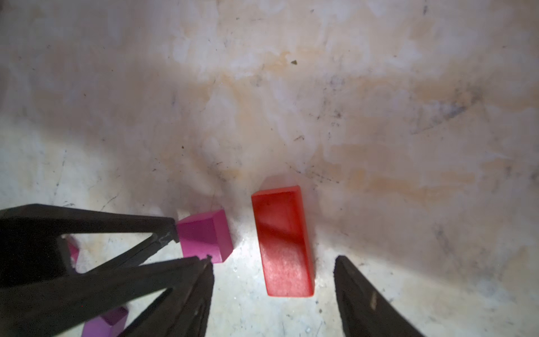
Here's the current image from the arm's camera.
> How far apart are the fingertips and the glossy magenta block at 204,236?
about 0.056 metres
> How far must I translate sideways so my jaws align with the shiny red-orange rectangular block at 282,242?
0.007 metres right
